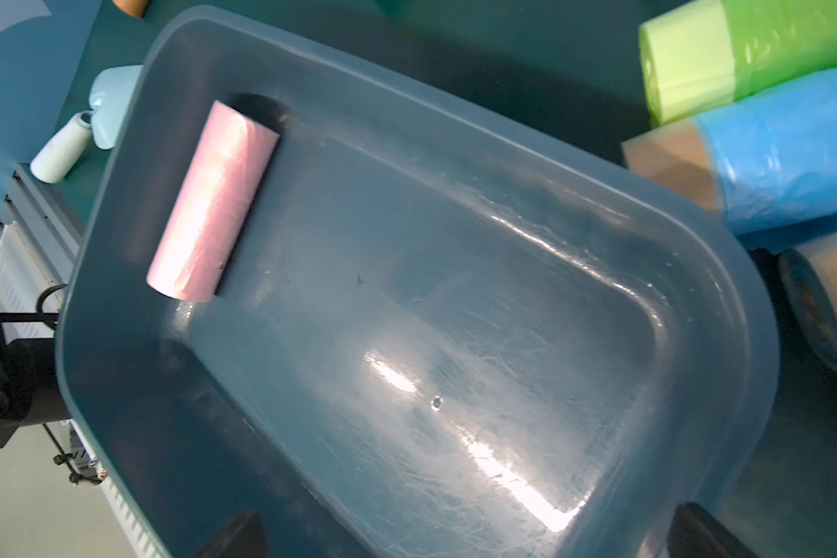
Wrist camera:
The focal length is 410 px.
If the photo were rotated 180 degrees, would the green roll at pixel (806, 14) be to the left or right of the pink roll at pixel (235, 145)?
Left.
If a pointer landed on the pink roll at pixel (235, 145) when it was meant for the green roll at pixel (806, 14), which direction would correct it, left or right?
Right.
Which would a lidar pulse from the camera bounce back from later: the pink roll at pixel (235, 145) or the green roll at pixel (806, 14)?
The pink roll.
